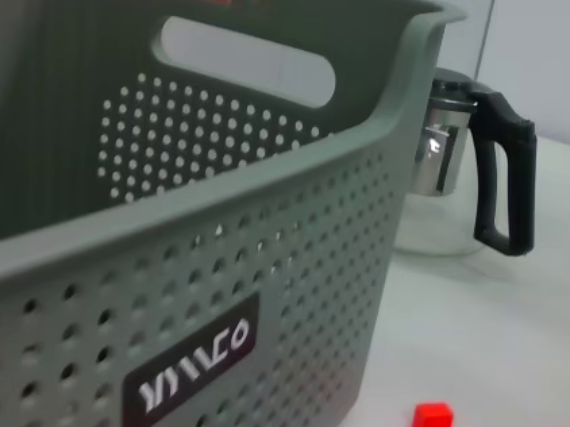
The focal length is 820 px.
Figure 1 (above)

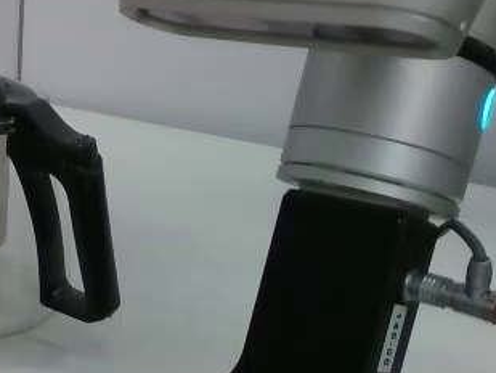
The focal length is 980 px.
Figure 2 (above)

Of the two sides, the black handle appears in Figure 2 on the left.
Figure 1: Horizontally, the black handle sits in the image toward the right.
